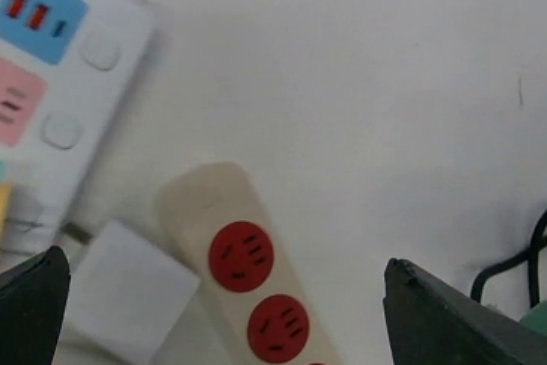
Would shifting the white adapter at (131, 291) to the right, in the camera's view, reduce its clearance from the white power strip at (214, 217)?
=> yes
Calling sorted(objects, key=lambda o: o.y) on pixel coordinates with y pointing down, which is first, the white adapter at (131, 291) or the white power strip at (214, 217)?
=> the white power strip
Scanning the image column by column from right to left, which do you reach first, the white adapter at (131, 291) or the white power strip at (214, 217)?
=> the white power strip
